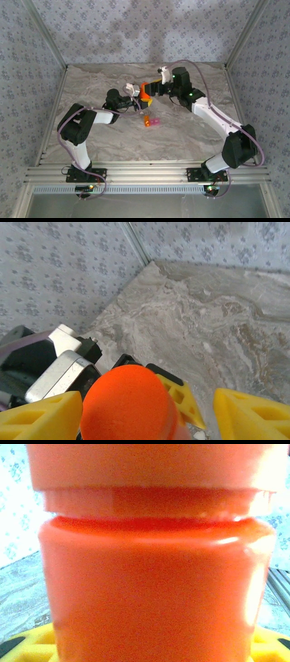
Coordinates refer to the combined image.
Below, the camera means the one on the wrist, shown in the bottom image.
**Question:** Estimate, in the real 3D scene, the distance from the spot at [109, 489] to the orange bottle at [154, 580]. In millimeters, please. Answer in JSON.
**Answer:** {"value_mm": 24}

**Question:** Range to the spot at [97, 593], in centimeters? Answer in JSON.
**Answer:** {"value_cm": 4.6}

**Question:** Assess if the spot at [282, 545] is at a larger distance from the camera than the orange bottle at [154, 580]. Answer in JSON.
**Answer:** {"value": true}

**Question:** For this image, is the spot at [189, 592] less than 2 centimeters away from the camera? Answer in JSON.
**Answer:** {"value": false}

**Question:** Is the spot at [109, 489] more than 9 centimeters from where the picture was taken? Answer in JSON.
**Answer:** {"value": false}

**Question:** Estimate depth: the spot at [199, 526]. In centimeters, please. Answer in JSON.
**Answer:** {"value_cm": 4.6}

